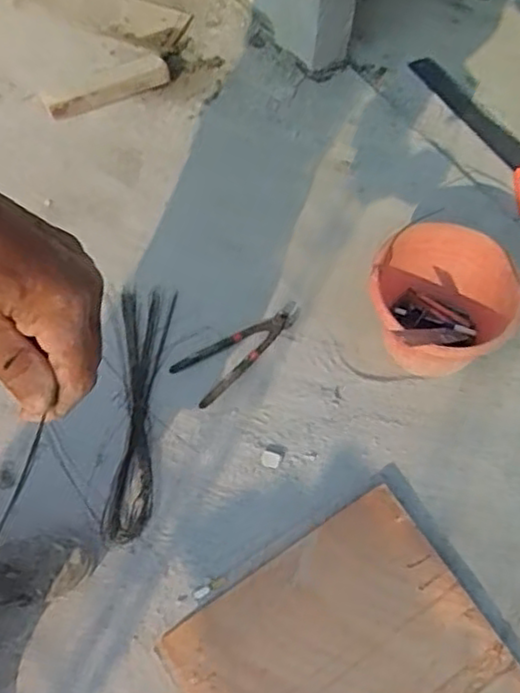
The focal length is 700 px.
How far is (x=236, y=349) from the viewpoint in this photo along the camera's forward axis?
1.187m

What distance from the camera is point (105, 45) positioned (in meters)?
1.668

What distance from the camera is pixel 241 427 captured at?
3.673ft

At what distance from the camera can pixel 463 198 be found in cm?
137.4

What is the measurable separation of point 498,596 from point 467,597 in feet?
0.199

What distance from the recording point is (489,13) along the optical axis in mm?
1697

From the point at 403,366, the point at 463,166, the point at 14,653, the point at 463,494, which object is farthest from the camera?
the point at 463,166

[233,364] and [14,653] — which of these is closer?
[14,653]

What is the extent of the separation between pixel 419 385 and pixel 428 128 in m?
0.659

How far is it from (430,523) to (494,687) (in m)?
0.238

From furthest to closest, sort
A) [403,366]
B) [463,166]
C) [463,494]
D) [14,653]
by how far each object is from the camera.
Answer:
[463,166], [403,366], [463,494], [14,653]

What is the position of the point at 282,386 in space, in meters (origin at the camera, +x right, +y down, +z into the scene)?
(0.039, 0.067, 1.160)

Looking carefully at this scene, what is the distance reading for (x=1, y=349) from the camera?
345mm

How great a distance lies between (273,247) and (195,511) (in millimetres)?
542

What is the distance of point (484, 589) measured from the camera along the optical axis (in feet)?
3.205

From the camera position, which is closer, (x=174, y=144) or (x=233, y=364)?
(x=233, y=364)

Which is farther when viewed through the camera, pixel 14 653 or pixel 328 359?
pixel 328 359

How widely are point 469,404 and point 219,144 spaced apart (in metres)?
0.783

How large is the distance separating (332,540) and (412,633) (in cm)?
16.8

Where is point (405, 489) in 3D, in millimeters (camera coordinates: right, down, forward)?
(224, 220, 1052)

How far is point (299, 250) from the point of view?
1.358 metres

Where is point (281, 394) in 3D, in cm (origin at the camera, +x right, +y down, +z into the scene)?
(3.7, 8.0, 115.1)

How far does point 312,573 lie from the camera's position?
985mm
